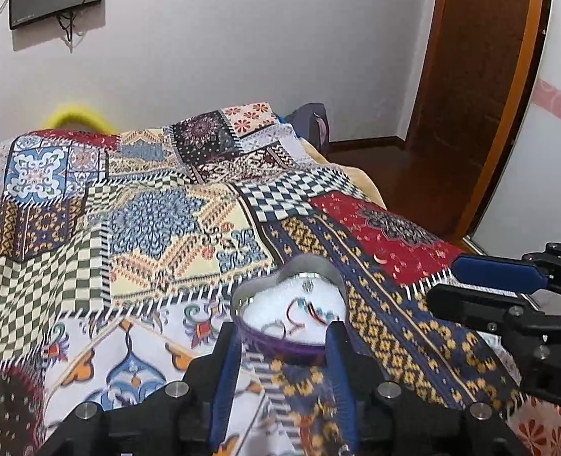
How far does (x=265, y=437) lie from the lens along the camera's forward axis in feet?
0.598

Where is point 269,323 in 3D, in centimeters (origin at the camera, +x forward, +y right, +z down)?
(24.3, -0.9, 7.7)

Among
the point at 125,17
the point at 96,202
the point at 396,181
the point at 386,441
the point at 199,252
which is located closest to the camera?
the point at 386,441

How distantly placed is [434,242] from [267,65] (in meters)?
1.362

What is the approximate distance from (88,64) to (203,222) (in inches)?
46.36

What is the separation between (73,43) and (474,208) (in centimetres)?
178.9

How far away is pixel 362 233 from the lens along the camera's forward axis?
1.160ft

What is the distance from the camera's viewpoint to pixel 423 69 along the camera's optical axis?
1.758 meters

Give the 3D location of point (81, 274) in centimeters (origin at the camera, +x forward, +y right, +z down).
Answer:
(26.9, -20.5, 4.3)

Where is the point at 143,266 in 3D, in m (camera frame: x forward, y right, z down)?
(0.298, -0.142, 0.037)

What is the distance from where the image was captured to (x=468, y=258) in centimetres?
15.4

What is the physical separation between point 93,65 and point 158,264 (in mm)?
1204

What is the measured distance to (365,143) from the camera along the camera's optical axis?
2.074m

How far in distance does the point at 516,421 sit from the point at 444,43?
2.102m

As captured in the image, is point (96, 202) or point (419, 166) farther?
point (419, 166)

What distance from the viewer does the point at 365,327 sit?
10.07 inches

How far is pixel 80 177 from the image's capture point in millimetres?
485

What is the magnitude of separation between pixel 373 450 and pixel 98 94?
1.451 m

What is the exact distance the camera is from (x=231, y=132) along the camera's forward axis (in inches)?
28.24

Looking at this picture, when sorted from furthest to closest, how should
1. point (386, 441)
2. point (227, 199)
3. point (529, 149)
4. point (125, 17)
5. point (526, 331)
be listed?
1. point (125, 17)
2. point (529, 149)
3. point (227, 199)
4. point (526, 331)
5. point (386, 441)

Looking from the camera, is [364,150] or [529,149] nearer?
[529,149]

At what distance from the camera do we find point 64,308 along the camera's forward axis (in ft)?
0.744

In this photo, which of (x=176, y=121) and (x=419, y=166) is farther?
(x=419, y=166)
